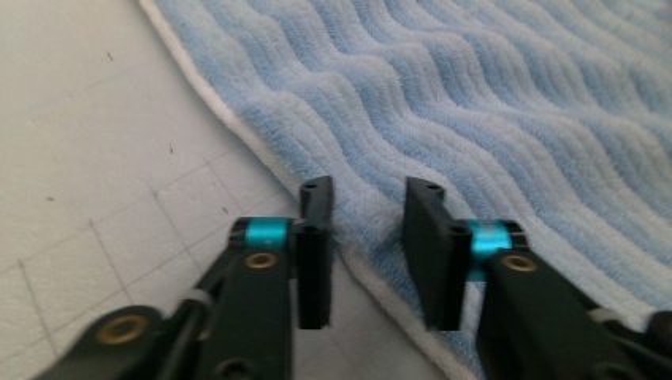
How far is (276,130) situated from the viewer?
119 mm

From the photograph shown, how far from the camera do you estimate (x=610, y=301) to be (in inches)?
3.74

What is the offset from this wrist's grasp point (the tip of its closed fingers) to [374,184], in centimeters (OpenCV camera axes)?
(0.3, -0.9, -0.3)

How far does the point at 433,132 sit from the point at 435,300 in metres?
0.07

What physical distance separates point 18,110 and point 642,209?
23.1 cm

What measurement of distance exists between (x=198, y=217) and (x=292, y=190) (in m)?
0.03

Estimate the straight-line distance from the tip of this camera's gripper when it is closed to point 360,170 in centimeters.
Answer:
1.4

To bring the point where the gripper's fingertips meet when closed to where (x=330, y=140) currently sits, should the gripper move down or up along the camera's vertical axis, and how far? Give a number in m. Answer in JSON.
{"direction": "up", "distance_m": 0.024}

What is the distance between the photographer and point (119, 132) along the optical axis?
125mm

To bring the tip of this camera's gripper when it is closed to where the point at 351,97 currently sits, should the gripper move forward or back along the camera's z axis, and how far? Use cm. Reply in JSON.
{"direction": "forward", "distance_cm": 1.8}

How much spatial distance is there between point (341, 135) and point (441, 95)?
0.177 feet

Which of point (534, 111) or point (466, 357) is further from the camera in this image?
point (534, 111)

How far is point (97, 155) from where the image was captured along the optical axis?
119 millimetres

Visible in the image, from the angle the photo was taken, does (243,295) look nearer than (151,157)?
Yes

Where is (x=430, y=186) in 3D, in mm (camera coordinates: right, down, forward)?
(26, -1, 95)

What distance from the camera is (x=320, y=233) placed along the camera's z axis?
0.236ft

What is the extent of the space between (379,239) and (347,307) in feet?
0.07

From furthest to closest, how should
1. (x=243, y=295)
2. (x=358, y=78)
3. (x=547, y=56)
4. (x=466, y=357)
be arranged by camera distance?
(x=547, y=56)
(x=358, y=78)
(x=466, y=357)
(x=243, y=295)

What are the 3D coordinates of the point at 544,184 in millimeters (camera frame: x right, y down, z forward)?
(73, -2, 121)

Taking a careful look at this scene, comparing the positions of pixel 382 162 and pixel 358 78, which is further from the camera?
pixel 358 78

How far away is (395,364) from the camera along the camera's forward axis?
8.3 cm

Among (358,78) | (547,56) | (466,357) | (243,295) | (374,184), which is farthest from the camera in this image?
(547,56)

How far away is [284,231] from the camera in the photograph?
3.09 inches

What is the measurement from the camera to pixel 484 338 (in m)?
0.07

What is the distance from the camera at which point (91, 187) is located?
0.11 metres

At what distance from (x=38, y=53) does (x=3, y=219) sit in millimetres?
77

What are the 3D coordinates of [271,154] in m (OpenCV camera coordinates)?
(-0.022, -0.012, 0.118)
